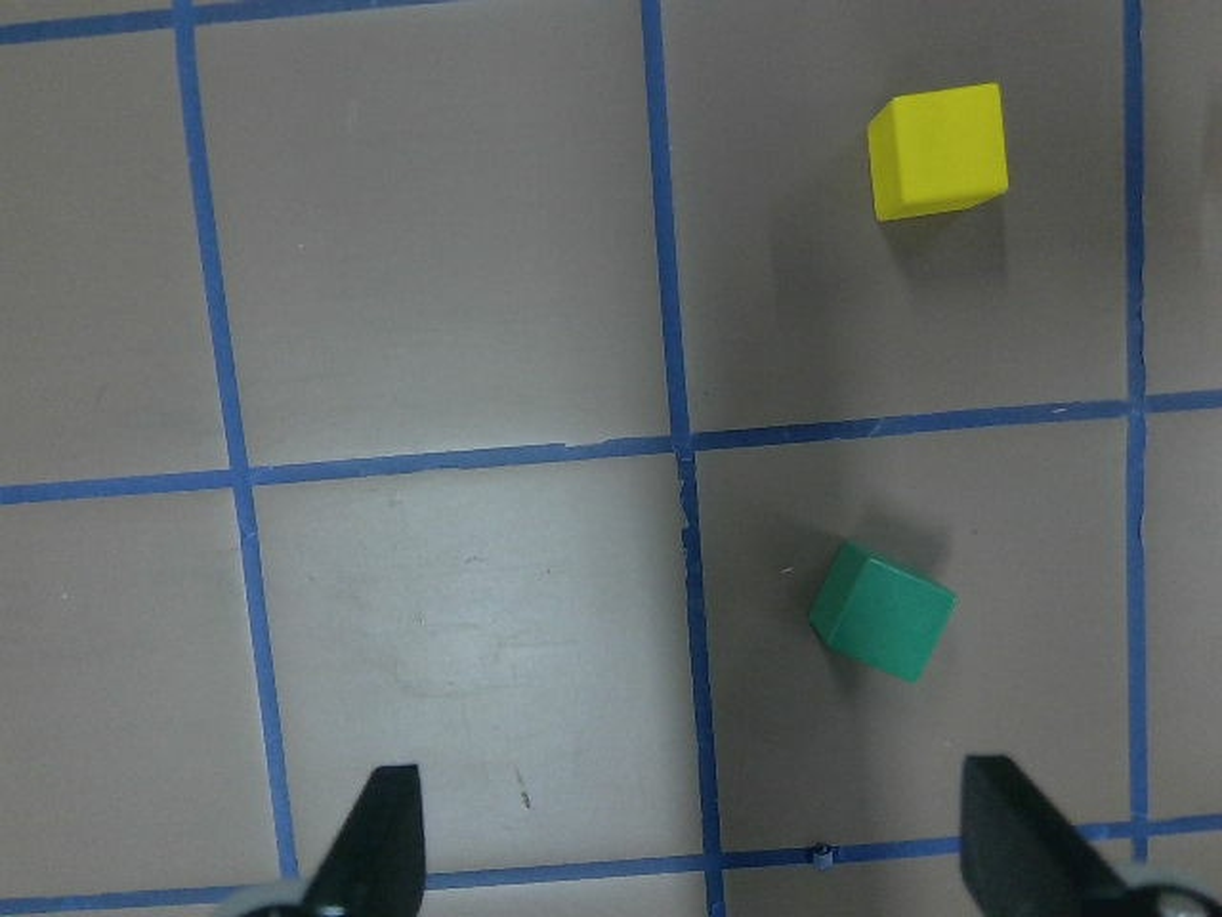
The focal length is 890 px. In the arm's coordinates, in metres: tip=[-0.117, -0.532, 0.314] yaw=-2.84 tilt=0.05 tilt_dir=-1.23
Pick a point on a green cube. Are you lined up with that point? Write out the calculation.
Green cube: pixel (884, 616)
Where the gripper would land: (645, 528)
Offset right in the image ≈ 0.116 m
Offset up in the image ≈ -0.039 m
Image right, in the arm's axes = (cos(yaw), sin(yaw)) = (cos(-2.84), sin(-2.84)) = (-0.955, -0.297)
Image up, in the arm's axes = (-sin(yaw), cos(yaw)) = (0.297, -0.955)
Move = offset right × image right + offset up × image up = 0.116 × (-0.955, -0.297) + (-0.039) × (0.297, -0.955) = (-0.122, 0.003) m
New position = tip + move = (-0.117, -0.532) + (-0.122, 0.003) = (-0.239, -0.529) m
Length of the move = √((-0.122)² + 0.003²) = 0.122 m
Lined up (within 0.02 m)? 0.122 ≥ 0.02, so no
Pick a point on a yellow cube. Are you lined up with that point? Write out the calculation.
Yellow cube: pixel (936, 142)
Where the gripper would land: (645, 528)
Offset right in the image ≈ 0.139 m
Offset up in the image ≈ 0.186 m
Image right, in the arm's axes = (cos(yaw), sin(yaw)) = (cos(-2.84), sin(-2.84)) = (-0.955, -0.297)
Image up, in the arm's axes = (-sin(yaw), cos(yaw)) = (0.297, -0.955)
Move = offset right × image right + offset up × image up = 0.139 × (-0.955, -0.297) + 0.186 × (0.297, -0.955) = (-0.078, -0.219) m
New position = tip + move = (-0.117, -0.532) + (-0.078, -0.219) = (-0.195, -0.751) m
Length of the move = √((-0.078)² + (-0.219)²) = 0.232 m
Lined up (within 0.02 m)? 0.232 ≥ 0.02, so no
